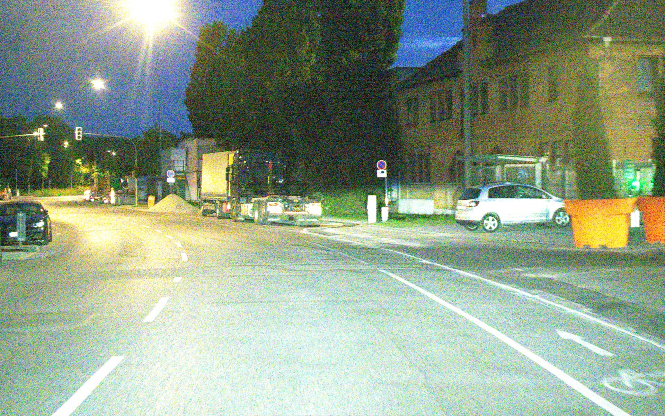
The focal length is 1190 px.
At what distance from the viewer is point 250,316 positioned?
1440 centimetres

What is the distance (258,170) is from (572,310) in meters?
45.1

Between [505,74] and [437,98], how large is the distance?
8691 millimetres

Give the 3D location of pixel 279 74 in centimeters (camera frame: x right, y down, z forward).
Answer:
(-329, -834, 7685)

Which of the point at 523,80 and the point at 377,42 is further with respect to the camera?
the point at 377,42

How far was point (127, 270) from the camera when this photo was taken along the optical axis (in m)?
23.2

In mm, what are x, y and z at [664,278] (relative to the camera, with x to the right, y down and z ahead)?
(5450, 1203, 19347)

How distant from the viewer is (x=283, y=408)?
27.1ft

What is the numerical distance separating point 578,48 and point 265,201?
1788 centimetres

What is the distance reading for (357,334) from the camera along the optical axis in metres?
12.5

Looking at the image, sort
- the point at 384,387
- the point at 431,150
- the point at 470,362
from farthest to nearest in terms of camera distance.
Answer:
the point at 431,150, the point at 470,362, the point at 384,387

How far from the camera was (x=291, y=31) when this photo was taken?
77658 mm

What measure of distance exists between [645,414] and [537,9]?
5236cm

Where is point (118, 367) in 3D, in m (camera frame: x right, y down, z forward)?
(-1.84, 1.41, 10.30)

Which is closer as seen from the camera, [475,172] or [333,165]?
[475,172]

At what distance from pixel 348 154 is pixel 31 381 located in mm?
54704

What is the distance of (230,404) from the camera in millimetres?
8400

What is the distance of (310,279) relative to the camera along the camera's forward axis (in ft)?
66.2

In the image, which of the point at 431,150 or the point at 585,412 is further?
the point at 431,150

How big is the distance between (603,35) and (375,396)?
36.5m

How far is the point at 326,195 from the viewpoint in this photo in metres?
66.5

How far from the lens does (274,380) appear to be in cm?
944

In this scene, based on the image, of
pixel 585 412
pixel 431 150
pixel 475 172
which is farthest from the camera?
pixel 431 150
